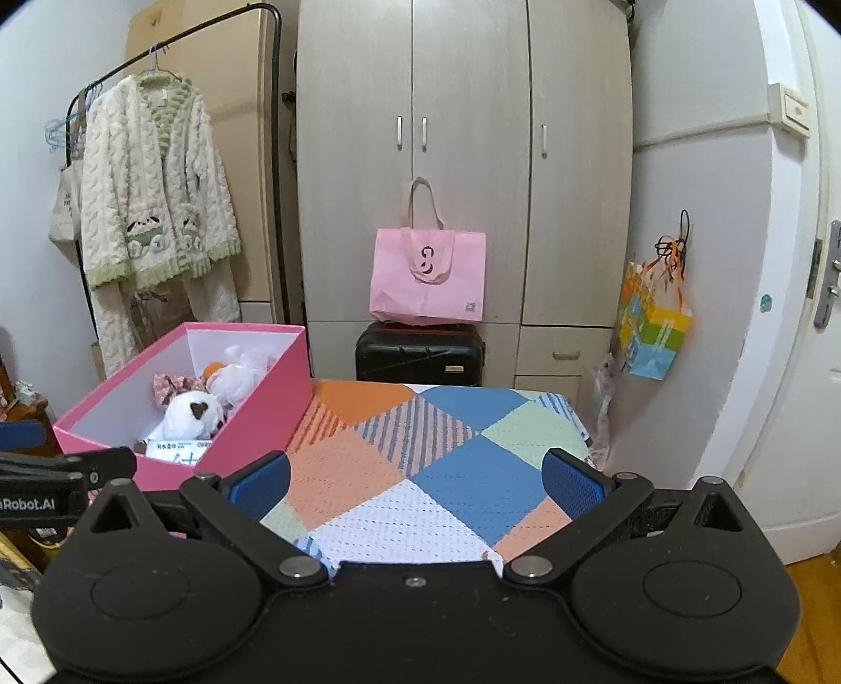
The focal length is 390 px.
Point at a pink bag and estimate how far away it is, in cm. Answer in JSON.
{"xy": [427, 279], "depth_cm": 106.9}
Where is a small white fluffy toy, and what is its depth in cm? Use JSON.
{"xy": [194, 414], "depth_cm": 38.2}
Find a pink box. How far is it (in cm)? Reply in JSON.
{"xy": [118, 414], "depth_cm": 37.3}
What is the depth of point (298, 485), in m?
0.393
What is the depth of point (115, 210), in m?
0.730
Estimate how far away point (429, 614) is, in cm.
4.5
